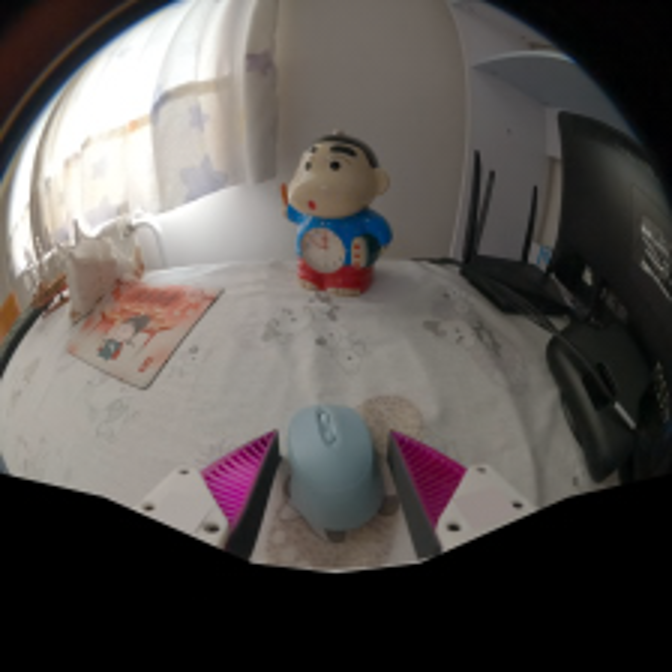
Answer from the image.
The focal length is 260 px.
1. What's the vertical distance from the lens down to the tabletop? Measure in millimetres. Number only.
195
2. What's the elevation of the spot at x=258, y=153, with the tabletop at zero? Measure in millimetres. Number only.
194
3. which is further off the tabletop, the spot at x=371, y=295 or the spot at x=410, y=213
spot at x=410, y=213
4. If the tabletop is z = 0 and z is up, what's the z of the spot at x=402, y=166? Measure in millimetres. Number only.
160
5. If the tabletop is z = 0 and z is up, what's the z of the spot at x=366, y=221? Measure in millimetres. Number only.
102
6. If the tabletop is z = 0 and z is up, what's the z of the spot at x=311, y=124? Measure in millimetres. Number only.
262
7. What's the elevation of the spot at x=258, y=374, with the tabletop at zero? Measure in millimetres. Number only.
0
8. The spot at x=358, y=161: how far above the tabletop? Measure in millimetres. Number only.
179
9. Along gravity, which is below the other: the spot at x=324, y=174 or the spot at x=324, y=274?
spot at x=324, y=274
